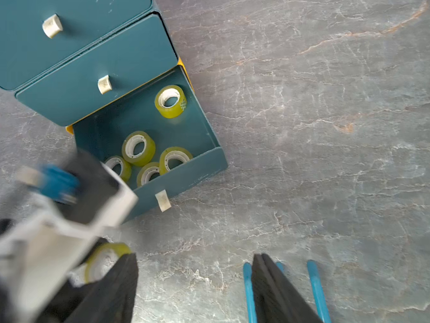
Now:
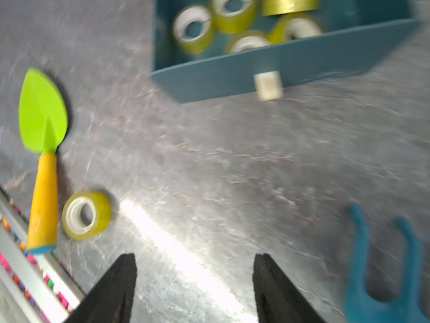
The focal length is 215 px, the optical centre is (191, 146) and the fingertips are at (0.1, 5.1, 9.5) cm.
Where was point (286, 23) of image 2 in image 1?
[165, 156]
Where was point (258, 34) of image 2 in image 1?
[155, 165]
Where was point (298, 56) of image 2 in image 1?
[177, 177]
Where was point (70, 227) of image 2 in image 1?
out of view
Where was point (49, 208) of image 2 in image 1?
out of view
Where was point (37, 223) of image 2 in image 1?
out of view
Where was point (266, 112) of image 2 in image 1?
[175, 213]
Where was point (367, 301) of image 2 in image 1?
out of view
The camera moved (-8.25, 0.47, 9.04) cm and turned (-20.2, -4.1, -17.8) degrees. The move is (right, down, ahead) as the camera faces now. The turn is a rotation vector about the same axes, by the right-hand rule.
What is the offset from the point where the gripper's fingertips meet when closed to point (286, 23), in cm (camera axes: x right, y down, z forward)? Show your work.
Same point in image 1: (165, 156)
Lens distortion: small
Corrected for the turn = (165, 156) rotated by (20.2, 4.1, 17.8) degrees = (190, 73)
Disparity in x = 190 - 286 = -96 px
Pixels from centre = 190 - 191 = -1 px
Depth = (focal length * move right - pixels from centre * move ahead) / disparity = (215 * (-8.25) - (-1) * 9.04) / (-96) = (-1773.75 - (-9.04)) / (-96) = -1764.71 / (-96) = 18.4 cm
Right of the camera: about 8.1 cm
Down from the camera: about -9.8 cm
From the fingertips = (right, down, depth) - fingertips = (8.1, -9.8, 18.4) - (0.1, 5.1, 9.5) = (8.0, -14.9, 8.9) cm
Between the fingers? no
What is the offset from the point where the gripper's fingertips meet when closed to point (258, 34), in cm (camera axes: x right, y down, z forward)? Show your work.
Same point in image 1: (155, 165)
Lens distortion: small
Corrected for the turn = (155, 165) rotated by (20.2, 4.1, 17.8) degrees = (177, 79)
Disparity in x = 177 - 258 = -81 px
Pixels from centre = 177 - 191 = -14 px
Depth = (focal length * move right - pixels from centre * move ahead) / disparity = (215 * (-8.25) - (-14) * 9.04) / (-81) = (-1773.75 - (-126.56)) / (-81) = -1647.19 / (-81) = 20.3 cm
Right of the camera: about 6.3 cm
Down from the camera: about -9.7 cm
From the fingertips = (right, down, depth) - fingertips = (6.3, -9.7, 20.3) - (0.1, 5.1, 9.5) = (6.2, -14.8, 10.8) cm
Between the fingers? no
